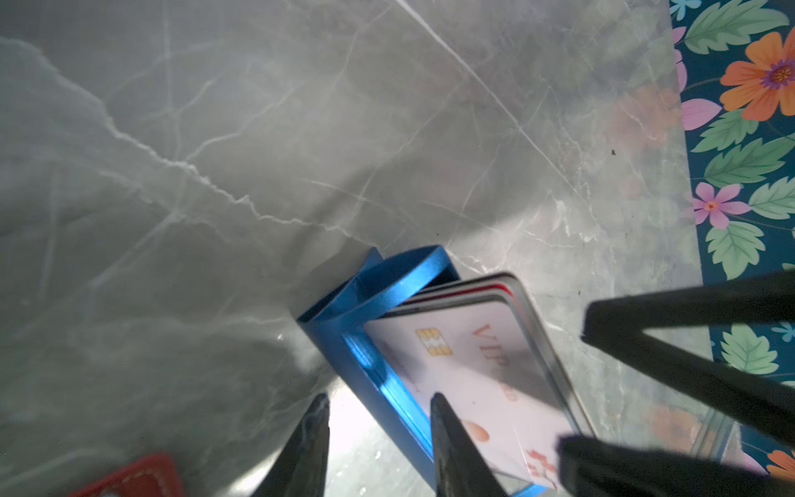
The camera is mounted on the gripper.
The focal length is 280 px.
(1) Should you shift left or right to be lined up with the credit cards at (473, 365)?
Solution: Going by the photo, right.
